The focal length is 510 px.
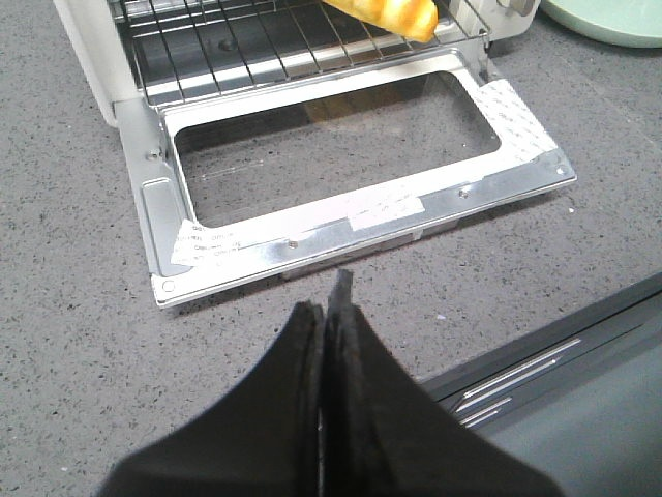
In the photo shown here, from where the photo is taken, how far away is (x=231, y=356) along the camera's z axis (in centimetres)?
30.3

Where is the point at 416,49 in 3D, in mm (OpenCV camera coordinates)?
(68, -141, 408)

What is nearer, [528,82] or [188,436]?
[188,436]

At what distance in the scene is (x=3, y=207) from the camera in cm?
35.6

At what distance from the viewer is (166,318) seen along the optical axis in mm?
315

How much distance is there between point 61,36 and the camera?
46.2 cm

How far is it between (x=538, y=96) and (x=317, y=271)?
258mm

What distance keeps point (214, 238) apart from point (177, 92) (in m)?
0.127

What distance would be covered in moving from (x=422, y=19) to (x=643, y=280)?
23.0cm

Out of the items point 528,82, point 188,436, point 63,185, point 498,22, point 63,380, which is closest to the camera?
point 188,436

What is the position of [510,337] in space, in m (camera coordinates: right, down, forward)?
(0.111, 0.069, 0.317)

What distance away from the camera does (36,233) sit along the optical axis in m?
0.345

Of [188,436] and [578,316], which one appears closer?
[188,436]

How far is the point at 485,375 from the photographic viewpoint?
0.334 metres

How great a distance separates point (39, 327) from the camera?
12.12 inches

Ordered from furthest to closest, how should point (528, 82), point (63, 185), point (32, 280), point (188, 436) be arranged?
point (528, 82) → point (63, 185) → point (32, 280) → point (188, 436)

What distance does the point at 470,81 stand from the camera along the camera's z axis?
39.3 centimetres

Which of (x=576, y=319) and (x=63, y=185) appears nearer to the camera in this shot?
(x=576, y=319)

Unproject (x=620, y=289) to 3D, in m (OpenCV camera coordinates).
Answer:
(0.191, 0.042, 0.339)

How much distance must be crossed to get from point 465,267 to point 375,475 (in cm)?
29.5

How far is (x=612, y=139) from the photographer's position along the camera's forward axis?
1.368ft

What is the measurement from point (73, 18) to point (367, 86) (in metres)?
0.200

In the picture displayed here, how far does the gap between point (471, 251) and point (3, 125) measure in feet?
1.207
